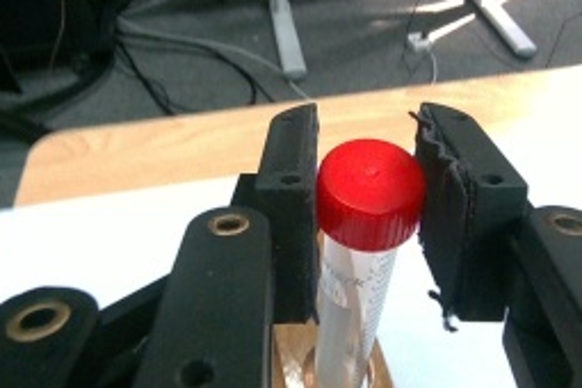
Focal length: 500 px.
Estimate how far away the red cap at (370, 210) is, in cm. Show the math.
Physical size ≈ 2.1 cm
Edges: (370, 140), (370, 249)
Size in the image = 249 − 140 = 109 px
Depth = focal length × physical size / size in the image = 500 × 2.1 / 109 = 9.6 cm
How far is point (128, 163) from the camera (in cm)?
37.7
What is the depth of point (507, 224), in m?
0.07
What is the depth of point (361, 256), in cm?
9.1
